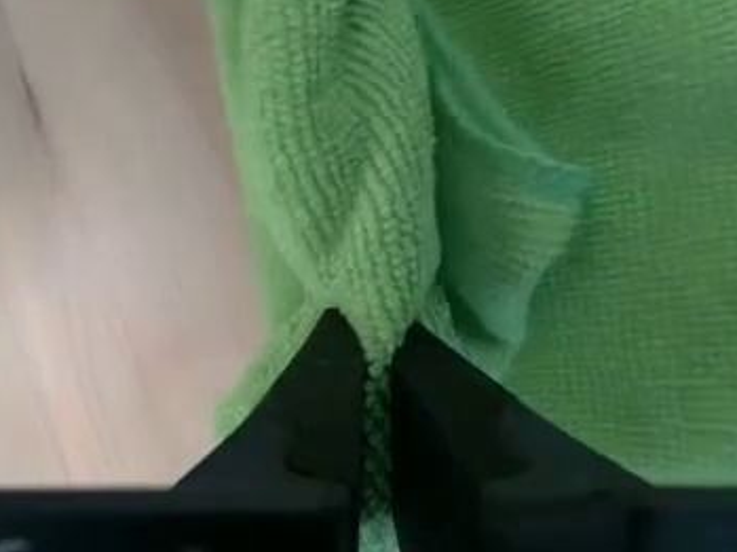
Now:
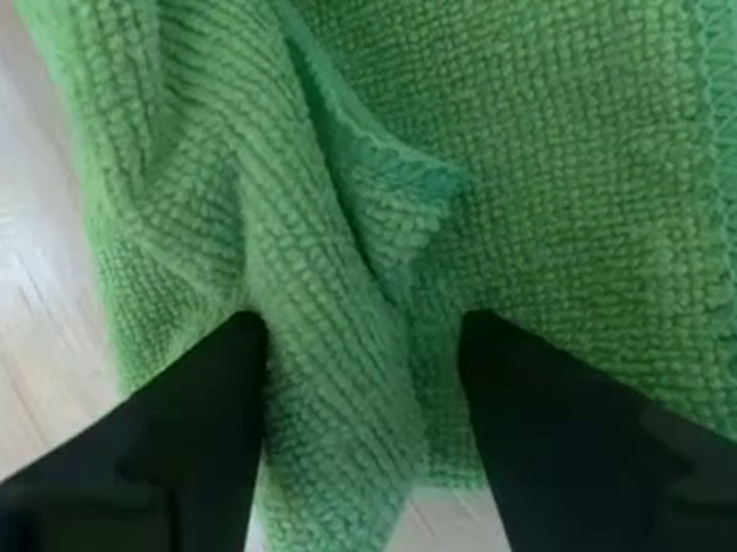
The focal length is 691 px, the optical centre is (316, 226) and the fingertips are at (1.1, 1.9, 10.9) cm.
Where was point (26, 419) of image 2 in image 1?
[148, 415]
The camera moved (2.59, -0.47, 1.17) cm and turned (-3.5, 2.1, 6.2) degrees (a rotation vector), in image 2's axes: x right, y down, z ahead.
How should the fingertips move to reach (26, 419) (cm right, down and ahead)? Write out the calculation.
Match in image 1: (148, 415)
Lens distortion: small
Corrected for the turn = (148, 415) rotated by (3.5, -2.1, -6.2) degrees = (143, 390)
Parallax in x = 143 - 26 = 117 px
Pixels from centre = 143 - 316 = -173 px
Depth = (focal length · move right - pixels from centre · move ahead) / parallax = (691 · 2.59 - (-173) · 1.17) / 117 = (1789.69 - (-202.41)) / 117 = 1992.1 / 117 = 17.0 cm
Right of the camera = (x - centre x) · depth / focal length = (26 - 316) · 17.0 / 691 = -7.1 cm
Down from the camera = (y - centre y) · depth / focal length = (419 - 226) · 17.0 / 691 = 4.7 cm
From the fingertips = (right, down, depth) - fingertips = (-7.1, 4.7, 17.0) - (1.1, 1.9, 10.9) = (-8.2, 2.8, 6.1) cm
Between the fingers? no
